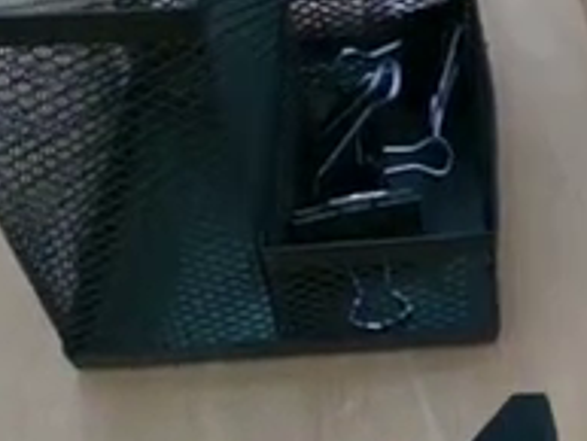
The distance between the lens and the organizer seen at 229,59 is 0.201 meters.
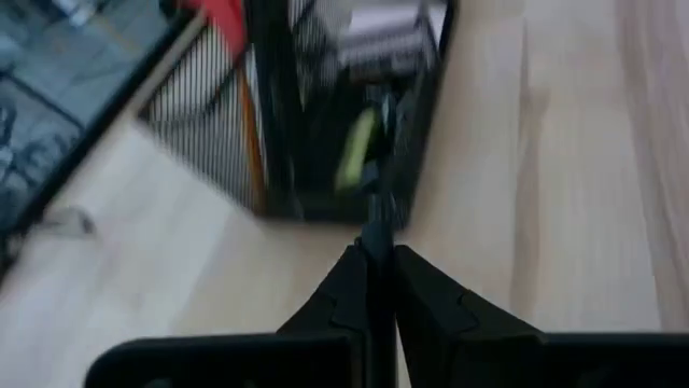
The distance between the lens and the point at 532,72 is 0.211 meters.
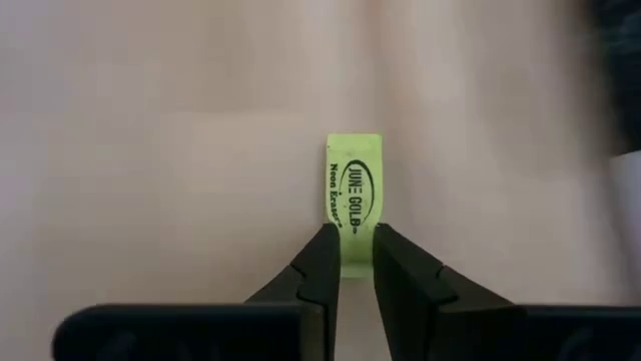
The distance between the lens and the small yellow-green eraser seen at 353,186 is 0.101 meters.
